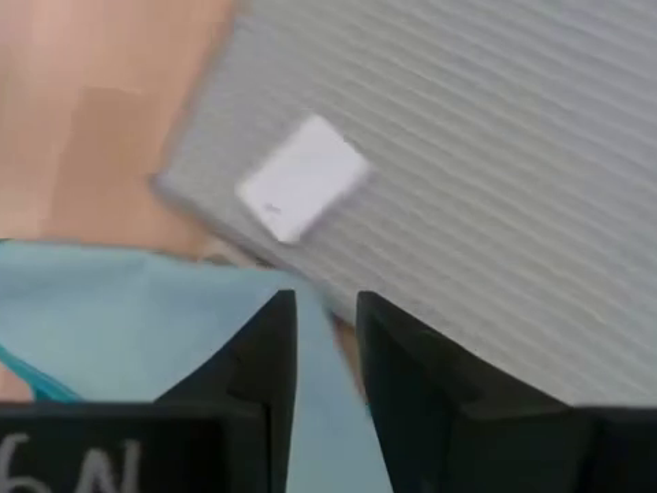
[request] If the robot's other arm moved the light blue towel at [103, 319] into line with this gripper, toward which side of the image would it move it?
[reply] right
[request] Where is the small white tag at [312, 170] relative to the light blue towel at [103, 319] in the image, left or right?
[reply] right
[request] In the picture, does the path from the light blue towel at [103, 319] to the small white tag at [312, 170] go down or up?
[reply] up
